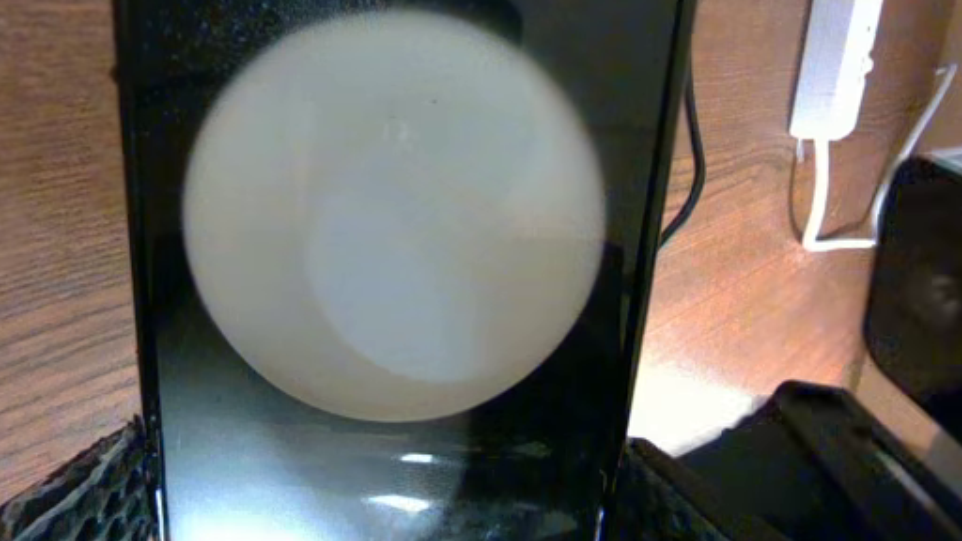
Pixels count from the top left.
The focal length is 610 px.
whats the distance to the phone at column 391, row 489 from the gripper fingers 0.4 cm.
